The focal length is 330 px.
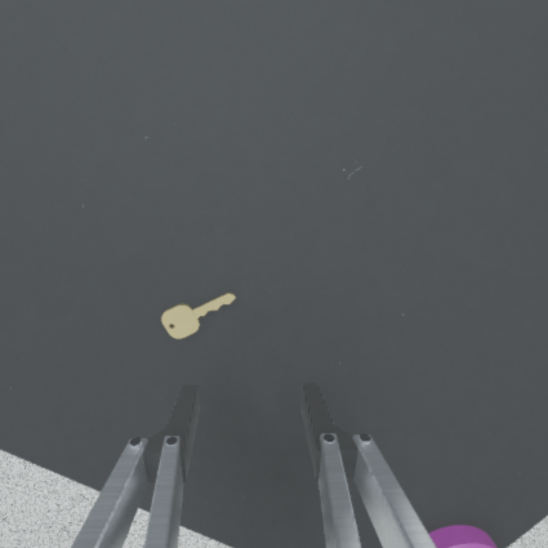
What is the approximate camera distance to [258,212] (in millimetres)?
223

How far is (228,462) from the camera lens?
0.932ft

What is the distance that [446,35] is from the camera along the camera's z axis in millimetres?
205

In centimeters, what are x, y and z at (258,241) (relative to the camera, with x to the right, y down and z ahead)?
(-1.2, -2.2, 22.9)

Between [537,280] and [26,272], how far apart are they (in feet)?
1.216

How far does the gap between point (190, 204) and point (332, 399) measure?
192 mm

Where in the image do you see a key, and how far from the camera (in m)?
(190, 316), 0.237 m

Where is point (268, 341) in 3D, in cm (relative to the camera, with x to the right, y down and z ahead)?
(-0.5, 5.2, 25.3)

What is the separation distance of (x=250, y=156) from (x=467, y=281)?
0.182m

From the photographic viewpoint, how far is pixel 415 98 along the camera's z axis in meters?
0.213

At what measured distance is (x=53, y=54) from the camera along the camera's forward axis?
184 millimetres

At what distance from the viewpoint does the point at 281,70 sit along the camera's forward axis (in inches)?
7.88

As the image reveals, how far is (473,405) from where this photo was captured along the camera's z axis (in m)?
0.291

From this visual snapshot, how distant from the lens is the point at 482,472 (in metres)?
0.316
